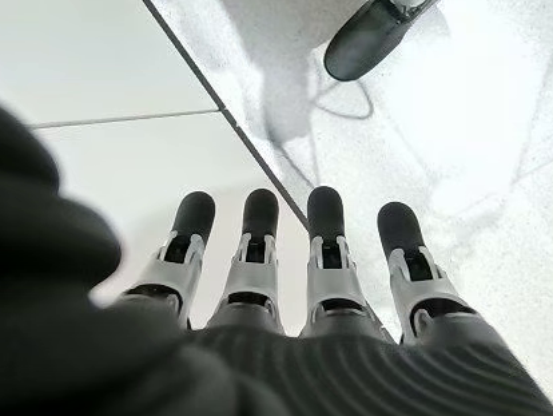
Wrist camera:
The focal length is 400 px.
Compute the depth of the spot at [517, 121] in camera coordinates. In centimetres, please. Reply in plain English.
The range from the camera to the spot at [517, 121] is 52.8 cm.
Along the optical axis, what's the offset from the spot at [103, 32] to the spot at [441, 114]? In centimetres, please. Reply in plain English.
The depth gap between the spot at [103, 32] and the farther spot at [441, 114] is 18.4 cm.
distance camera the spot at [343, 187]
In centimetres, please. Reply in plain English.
The camera depth at the spot at [343, 187] is 59.5 cm.
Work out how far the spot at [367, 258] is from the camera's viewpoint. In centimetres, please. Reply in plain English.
Along the camera's viewing axis, the spot at [367, 258] is 61.2 cm out.
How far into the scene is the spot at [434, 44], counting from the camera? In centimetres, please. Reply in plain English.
From the look of it, the spot at [434, 44] is 52.6 cm from the camera.
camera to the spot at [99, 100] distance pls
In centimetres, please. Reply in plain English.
The camera sees the spot at [99, 100] at a depth of 29.9 cm.
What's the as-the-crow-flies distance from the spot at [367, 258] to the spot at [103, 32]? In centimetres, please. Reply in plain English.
The distance separating the spot at [367, 258] and the spot at [103, 32] is roughly 45.6 cm.
